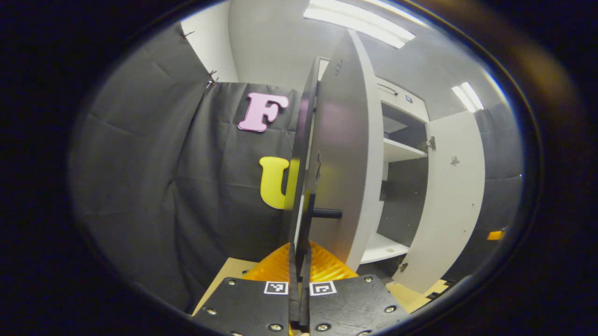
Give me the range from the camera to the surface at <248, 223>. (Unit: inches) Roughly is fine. roughly 30 inches
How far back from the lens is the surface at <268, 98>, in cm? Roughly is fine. roughly 95 centimeters
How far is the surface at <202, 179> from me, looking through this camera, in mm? roughly 718 millimeters
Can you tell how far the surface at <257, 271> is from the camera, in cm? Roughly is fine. roughly 8 centimeters
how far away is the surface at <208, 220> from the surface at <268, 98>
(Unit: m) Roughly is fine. roughly 1.00 meters
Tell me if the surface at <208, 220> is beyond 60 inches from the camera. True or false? false
